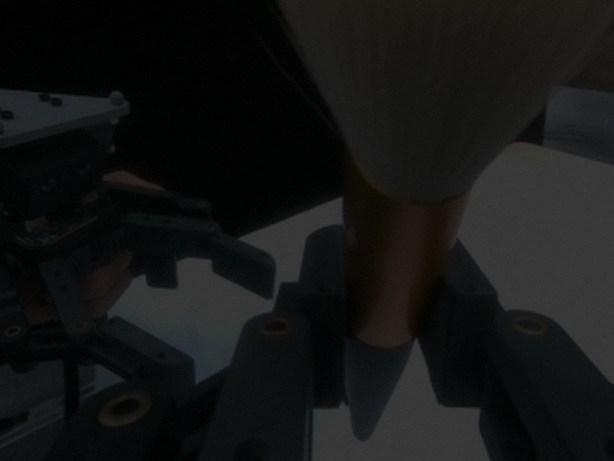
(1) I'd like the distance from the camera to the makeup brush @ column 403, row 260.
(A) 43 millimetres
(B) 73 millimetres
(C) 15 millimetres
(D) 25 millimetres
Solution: B
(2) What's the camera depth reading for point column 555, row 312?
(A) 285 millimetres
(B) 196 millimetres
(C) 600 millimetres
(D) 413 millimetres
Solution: A
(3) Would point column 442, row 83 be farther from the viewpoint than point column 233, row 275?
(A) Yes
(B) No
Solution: B
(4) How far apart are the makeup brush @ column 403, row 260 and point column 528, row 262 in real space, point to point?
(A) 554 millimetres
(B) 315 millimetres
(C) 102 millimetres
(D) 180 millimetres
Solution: B
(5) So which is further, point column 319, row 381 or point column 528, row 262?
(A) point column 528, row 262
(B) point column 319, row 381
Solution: A
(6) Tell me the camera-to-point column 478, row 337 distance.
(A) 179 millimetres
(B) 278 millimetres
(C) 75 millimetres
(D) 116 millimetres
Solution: C
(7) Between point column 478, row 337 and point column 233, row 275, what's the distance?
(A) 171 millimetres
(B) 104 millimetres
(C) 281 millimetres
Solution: A
